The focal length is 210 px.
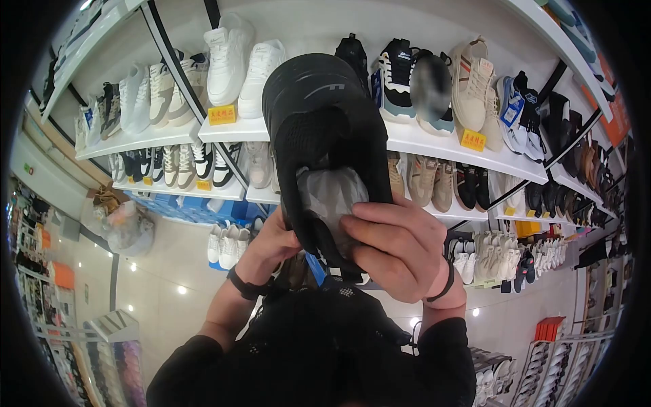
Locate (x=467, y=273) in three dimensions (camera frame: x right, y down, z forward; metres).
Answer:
(0.766, 0.367, 0.868)

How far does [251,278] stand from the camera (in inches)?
12.25

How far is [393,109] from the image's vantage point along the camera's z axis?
38.1 centimetres

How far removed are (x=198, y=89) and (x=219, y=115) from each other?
0.500ft

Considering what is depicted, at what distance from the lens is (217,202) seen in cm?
104.9

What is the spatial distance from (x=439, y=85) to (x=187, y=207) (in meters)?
1.337

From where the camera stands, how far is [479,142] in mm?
388

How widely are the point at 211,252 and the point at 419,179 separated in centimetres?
120.4

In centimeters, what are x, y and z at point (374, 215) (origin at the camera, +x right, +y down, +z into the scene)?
(3.7, 0.8, 14.9)

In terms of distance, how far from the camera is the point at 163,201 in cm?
102.0

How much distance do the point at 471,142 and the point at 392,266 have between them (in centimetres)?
45.0

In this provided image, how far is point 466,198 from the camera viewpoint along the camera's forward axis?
2.404 ft

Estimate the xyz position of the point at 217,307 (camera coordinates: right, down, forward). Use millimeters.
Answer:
(-193, 188, 307)

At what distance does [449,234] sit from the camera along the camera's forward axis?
3.398ft

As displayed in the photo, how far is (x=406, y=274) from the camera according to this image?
0.131 meters

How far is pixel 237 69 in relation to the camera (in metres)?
0.373
